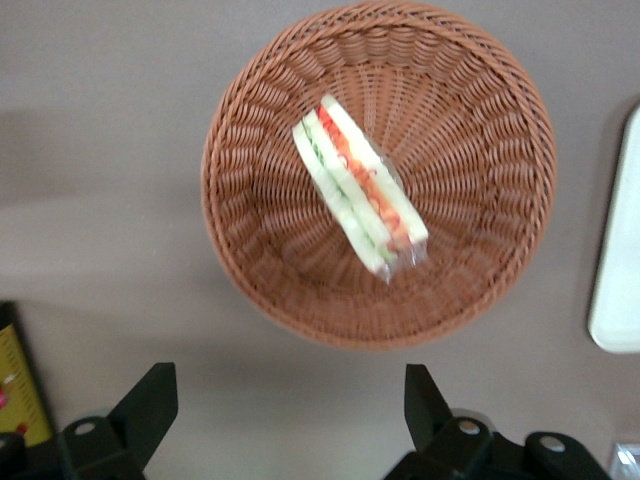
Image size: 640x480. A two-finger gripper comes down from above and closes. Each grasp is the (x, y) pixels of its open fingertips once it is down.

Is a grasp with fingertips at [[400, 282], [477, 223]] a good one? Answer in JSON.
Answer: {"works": false, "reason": "misses"}

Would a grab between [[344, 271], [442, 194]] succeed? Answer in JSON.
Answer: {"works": true}

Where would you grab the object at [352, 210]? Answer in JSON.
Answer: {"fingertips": [[330, 241], [415, 174]]}

